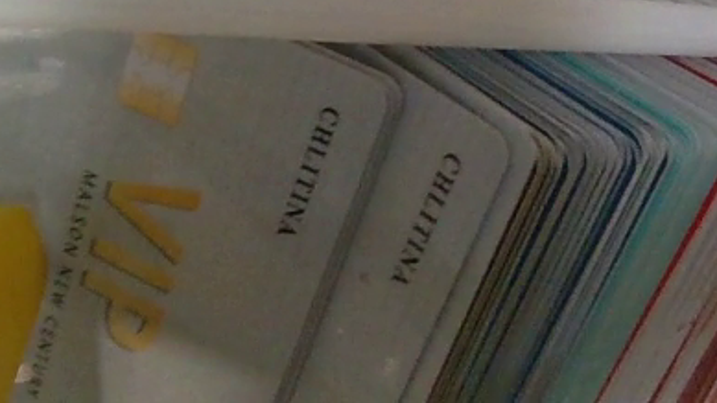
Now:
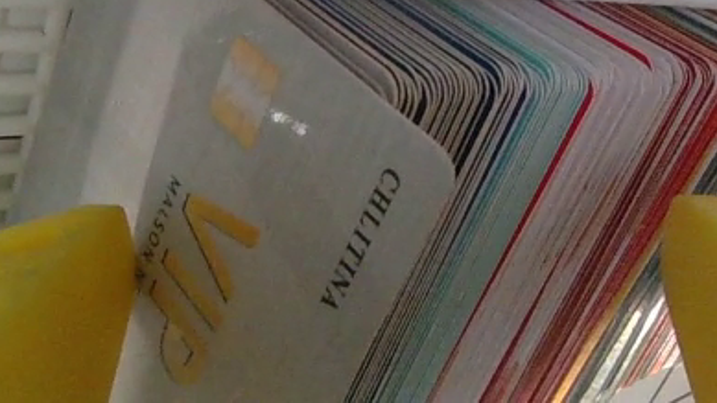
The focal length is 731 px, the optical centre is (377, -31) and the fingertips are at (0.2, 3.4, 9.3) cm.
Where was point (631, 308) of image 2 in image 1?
out of view
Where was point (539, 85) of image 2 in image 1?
[680, 149]
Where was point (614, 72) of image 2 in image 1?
out of view
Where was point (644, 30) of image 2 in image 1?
out of view
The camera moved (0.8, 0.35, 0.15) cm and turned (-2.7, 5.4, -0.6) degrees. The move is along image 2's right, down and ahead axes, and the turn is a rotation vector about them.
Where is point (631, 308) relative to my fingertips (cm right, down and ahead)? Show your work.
Same point in image 1: out of view, so can't triangulate
Depth ≈ 13.8 cm
Right of the camera = (x − centre x) × depth / focal length = (631 − 377) × 13.8 / 731 = 4.8 cm
Down from the camera = (y − centre y) × depth / focal length = (308 − (-31)) × 13.8 / 731 = 6.4 cm
From the fingertips = (right, down, depth) − fingertips = (4.8, 6.4, 13.8) − (0.2, 3.4, 9.3) = (4.6, 3.0, 4.5) cm
Between the fingers? no
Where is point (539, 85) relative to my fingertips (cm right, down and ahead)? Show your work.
Same point in image 1: (680, 149)
Lens distortion: small
Without the rotation = (680, 149) rotated by (2.7, -5.4, 0.6) degrees = (598, 110)
Shift in x = 598 − 539 = 59 px
Pixels from centre = 598 − 377 = 221 px
Depth = (focal length × move right − pixels from centre × move ahead) / shift = (731 × 0.8 − 221 × 0.15) / 59 = (584.8 − 33.15) / 59 = 551.65 / 59 = 9.3 cm
Right of the camera = (x − centre x) × depth / focal length = (539 − 377) × 9.3 / 731 = 2.1 cm
Down from the camera = (y − centre y) × depth / focal length = (85 − (-31)) × 9.3 / 731 = 1.5 cm
From the fingertips = (right, down, depth) − fingertips = (2.1, 1.5, 9.3) − (0.2, 3.4, 9.3) = (1.9, -1.9, 0.0) cm
Between the fingers? maybe
